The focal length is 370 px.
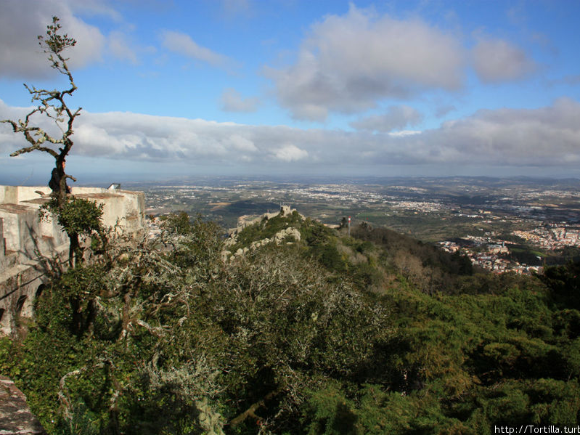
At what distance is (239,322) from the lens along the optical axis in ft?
32.1

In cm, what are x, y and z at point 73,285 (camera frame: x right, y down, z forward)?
(-382, 121, 652)

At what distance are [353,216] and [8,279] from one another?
72454 millimetres

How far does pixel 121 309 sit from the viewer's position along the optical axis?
833cm

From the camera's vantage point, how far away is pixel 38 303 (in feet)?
23.4

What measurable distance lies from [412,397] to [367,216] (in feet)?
237

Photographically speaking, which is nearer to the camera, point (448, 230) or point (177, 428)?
point (177, 428)

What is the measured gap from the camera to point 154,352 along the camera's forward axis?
6.99 metres

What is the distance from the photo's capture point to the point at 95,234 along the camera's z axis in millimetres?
7293

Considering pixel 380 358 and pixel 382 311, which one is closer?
pixel 380 358

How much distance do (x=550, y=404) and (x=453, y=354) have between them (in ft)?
12.3

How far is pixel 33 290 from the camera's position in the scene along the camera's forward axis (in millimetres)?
7082

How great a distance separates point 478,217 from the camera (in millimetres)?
75370

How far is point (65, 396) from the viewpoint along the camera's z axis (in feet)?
19.0

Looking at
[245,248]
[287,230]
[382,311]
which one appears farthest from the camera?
[287,230]

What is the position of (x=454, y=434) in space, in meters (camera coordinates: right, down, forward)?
(2.55, 3.38, 5.74)

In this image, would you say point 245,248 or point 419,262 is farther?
point 419,262

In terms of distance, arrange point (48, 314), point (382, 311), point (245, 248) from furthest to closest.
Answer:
point (245, 248), point (382, 311), point (48, 314)

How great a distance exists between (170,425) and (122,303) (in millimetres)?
3340

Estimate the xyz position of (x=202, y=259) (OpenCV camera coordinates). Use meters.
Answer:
(-2.90, 1.40, 12.20)

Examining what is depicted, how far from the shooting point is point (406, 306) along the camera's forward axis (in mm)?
14787

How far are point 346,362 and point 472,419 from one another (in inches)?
138

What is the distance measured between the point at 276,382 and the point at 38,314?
530cm
